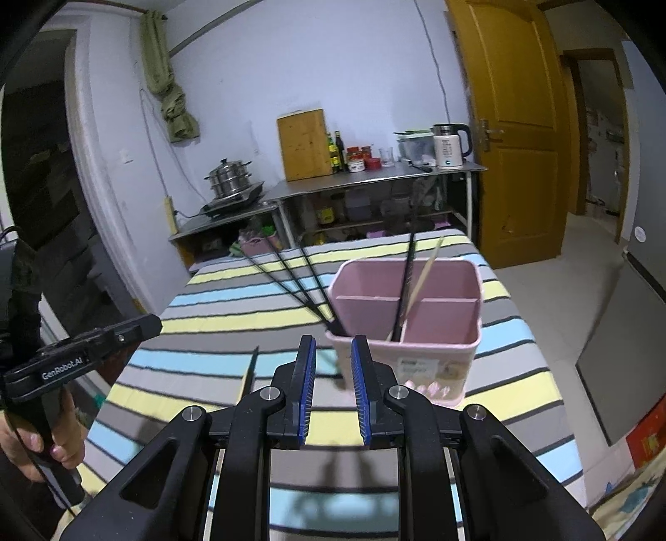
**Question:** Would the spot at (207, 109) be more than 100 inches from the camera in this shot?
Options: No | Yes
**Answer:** No

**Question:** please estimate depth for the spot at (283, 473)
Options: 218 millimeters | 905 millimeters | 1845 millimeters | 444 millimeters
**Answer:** 218 millimeters

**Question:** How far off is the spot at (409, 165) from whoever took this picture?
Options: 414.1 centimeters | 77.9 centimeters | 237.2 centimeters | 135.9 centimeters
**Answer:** 135.9 centimeters

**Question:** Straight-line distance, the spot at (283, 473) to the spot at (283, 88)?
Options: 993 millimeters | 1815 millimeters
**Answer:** 1815 millimeters

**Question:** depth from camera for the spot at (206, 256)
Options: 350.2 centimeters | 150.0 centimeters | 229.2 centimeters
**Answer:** 150.0 centimeters

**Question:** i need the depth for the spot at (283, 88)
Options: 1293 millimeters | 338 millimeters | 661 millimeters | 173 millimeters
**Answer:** 1293 millimeters

